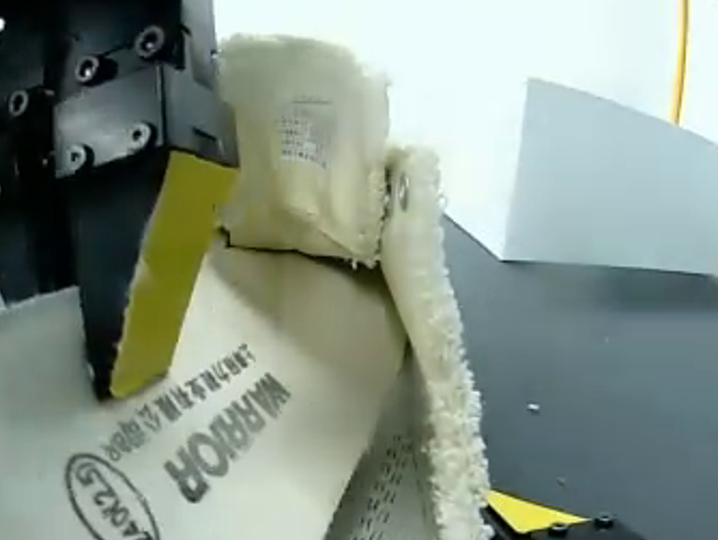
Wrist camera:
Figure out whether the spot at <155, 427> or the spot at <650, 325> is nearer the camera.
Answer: The spot at <155, 427>.
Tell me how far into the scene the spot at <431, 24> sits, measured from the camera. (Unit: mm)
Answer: 1305 millimetres.
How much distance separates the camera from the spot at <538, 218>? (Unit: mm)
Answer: 328 millimetres.
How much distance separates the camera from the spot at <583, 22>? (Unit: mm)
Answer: 1302 millimetres.
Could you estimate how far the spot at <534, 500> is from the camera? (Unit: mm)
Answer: 130 millimetres.
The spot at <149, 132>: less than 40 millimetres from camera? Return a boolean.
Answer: False
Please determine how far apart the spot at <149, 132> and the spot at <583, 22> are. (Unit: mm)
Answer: 1744 millimetres.
